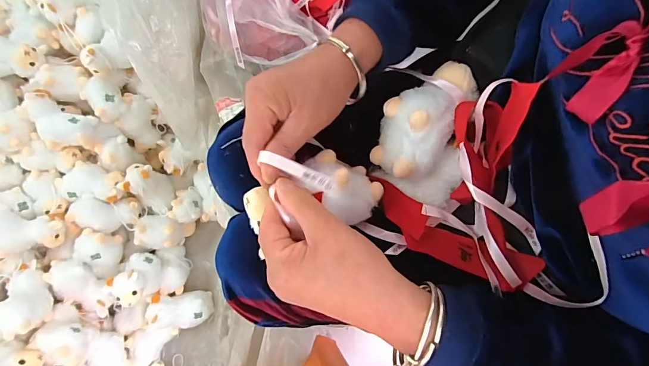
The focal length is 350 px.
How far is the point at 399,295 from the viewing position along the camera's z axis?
0.238 metres

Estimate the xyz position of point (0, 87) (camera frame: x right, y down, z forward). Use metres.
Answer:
(-0.610, -0.179, 0.668)

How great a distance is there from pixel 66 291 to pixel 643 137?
0.806 m

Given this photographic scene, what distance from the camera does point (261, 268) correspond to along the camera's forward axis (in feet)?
1.066

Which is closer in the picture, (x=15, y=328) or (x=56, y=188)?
(x=15, y=328)

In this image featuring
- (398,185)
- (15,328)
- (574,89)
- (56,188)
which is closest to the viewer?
(574,89)

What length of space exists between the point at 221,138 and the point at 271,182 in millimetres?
114

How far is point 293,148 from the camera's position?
29.0cm

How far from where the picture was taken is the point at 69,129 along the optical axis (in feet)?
2.097

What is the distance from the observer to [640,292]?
23.5cm

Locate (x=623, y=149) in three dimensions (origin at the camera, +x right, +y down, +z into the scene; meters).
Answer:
(0.180, -0.020, 0.214)

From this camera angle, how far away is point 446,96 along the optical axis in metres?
0.332

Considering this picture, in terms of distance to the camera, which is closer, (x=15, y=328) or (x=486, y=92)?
(x=486, y=92)

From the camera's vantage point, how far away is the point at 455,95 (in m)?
0.335

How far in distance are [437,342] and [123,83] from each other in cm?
74.7

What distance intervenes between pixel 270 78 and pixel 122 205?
22.21 inches

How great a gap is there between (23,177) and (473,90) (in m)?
0.807

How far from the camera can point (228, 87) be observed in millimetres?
652

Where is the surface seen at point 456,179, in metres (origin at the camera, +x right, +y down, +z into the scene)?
(0.132, -0.003, 0.354)

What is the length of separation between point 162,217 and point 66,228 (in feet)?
0.537

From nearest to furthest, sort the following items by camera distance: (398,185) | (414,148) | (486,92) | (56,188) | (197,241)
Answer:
(486,92) → (414,148) → (398,185) → (56,188) → (197,241)

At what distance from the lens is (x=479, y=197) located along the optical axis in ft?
0.939

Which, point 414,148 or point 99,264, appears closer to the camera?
point 414,148
